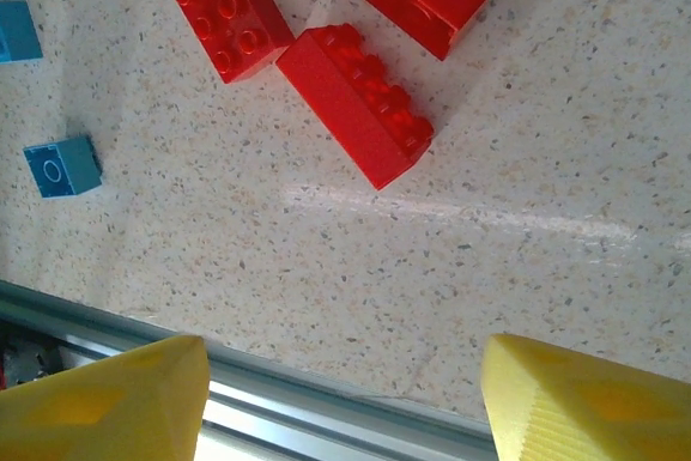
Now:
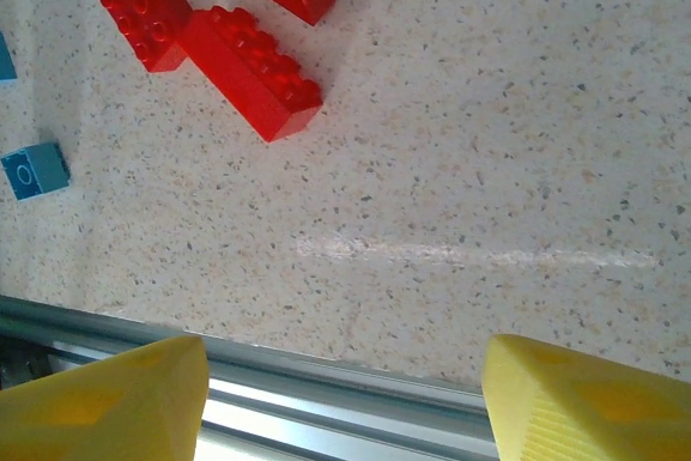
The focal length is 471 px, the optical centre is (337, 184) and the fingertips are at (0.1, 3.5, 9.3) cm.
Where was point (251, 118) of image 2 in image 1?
[360, 159]
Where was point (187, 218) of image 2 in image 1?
[243, 237]
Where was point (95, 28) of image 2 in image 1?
[150, 15]
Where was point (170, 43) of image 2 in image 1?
[260, 57]
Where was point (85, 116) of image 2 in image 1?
[127, 112]
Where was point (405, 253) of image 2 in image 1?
[499, 306]
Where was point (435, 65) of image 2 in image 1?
[577, 121]
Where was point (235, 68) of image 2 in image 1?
[348, 103]
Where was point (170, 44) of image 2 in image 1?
[259, 59]
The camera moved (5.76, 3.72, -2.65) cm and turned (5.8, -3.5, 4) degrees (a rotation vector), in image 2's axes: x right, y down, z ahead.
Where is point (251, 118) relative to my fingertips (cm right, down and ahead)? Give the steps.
Same point in image 1: (360, 159)
Lens distortion: small
With the camera's turn undone = (360, 159) rotated by (-5.8, 3.5, -4) degrees = (389, 204)
Disparity in x = 389 − 251 = 138 px
Pixels from centre = 389 − 337 = 52 px
Depth = (focal length × move right − pixels from centre × move ahead) / disparity = (471 × 5.76 − 52 × (-2.65)) / 138 = (2712.96 − (-137.8)) / 138 = 2850.76 / 138 = 20.7 cm
Right of the camera = (x − centre x) × depth / focal length = (251 − 337) × 20.7 / 471 = -3.8 cm
Down from the camera = (y − centre y) × depth / focal length = (118 − 184) × 20.7 / 471 = -2.9 cm
From the fingertips = (right, down, depth) − fingertips = (-3.8, -2.9, 20.7) − (0.1, 3.5, 9.3) = (-3.9, -6.4, 11.4) cm
Between the fingers? no
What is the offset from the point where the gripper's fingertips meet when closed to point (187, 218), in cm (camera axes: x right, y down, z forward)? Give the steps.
Same point in image 1: (243, 237)
Lens distortion: small
With the camera's turn undone = (243, 237) rotated by (-5.8, 3.5, -4) degrees = (277, 291)
Disparity in x = 277 − 187 = 90 px
Pixels from centre = 277 − 337 = -60 px
Depth = (focal length × move right − pixels from centre × move ahead) / disparity = (471 × 5.76 − (-60) × (-2.65)) / 90 = (2712.96 − 159) / 90 = 2553.96 / 90 = 28.4 cm
Right of the camera = (x − centre x) × depth / focal length = (187 − 337) × 28.4 / 471 = -9.0 cm
Down from the camera = (y − centre y) × depth / focal length = (218 − 184) × 28.4 / 471 = 2.1 cm
From the fingertips = (right, down, depth) − fingertips = (-9.0, 2.1, 28.4) − (0.1, 3.5, 9.3) = (-9.1, -1.4, 19.1) cm
Between the fingers? no
